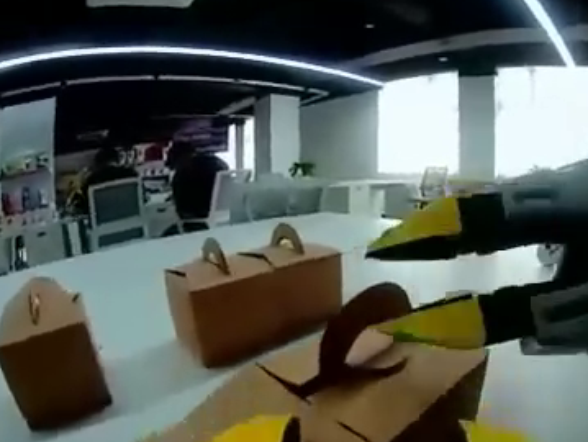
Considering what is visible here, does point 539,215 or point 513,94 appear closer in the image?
point 539,215

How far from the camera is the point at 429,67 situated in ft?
15.254

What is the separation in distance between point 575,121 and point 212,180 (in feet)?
14.079

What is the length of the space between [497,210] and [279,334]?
0.934ft

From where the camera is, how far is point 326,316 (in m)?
0.411

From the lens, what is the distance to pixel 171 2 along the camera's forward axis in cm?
231.5

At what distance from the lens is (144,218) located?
255.7cm

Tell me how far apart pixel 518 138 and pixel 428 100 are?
5.049 ft

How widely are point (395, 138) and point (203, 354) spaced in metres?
5.506

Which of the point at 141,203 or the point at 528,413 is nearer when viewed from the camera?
the point at 528,413

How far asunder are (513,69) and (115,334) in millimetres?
5169

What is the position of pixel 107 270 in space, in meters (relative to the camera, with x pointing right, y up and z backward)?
(-0.440, -0.098, -0.714)

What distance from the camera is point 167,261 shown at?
2.505 ft

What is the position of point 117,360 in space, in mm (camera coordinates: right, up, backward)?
(-207, -145, -330)

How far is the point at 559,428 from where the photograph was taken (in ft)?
0.543

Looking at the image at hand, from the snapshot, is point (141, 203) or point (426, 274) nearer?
point (426, 274)

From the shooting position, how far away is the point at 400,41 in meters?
4.054

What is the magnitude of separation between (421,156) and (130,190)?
13.688 feet

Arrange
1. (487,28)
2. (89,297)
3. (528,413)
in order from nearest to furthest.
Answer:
(528,413), (89,297), (487,28)

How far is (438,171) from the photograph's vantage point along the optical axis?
4.654 meters

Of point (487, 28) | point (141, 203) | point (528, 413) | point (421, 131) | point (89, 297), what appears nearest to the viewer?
point (528, 413)

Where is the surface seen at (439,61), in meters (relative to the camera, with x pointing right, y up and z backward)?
(2.011, 2.448, -4.417)

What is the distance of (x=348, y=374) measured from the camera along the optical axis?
150 millimetres
